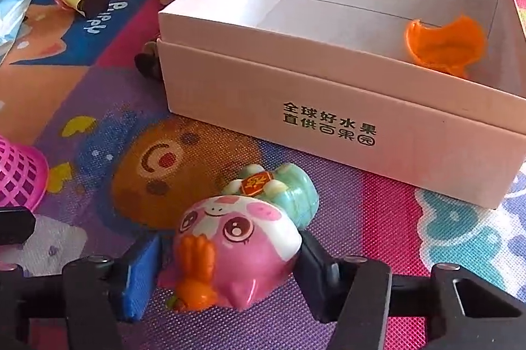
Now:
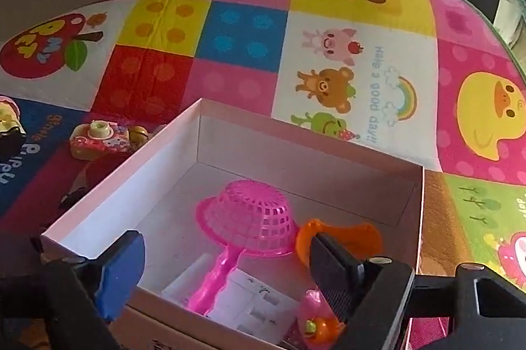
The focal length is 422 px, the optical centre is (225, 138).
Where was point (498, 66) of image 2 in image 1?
out of view
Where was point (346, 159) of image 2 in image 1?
out of view
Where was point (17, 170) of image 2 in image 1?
[107, 22]
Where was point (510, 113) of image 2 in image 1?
out of view
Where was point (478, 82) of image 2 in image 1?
out of view
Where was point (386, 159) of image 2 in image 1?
out of view
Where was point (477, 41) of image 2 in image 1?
out of view
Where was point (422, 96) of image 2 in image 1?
out of view
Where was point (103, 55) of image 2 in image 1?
out of view
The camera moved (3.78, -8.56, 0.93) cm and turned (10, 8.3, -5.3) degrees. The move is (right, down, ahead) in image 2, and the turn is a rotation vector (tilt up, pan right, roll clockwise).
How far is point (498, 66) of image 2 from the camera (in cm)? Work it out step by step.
Same point in image 1: out of view, so can't triangulate
Depth ≈ 48.5 cm
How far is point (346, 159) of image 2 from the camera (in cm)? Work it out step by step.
Same point in image 1: out of view, so can't triangulate
Depth ≈ 33.3 cm
